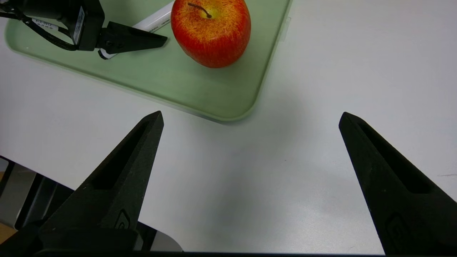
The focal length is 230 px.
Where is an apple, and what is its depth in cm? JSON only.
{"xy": [210, 21], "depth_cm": 20.9}
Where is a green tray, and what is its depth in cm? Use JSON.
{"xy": [216, 92], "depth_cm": 27.1}
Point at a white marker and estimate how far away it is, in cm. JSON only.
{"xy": [150, 25], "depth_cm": 28.4}
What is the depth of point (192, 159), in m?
0.268
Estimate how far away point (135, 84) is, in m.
0.292
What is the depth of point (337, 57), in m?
0.252
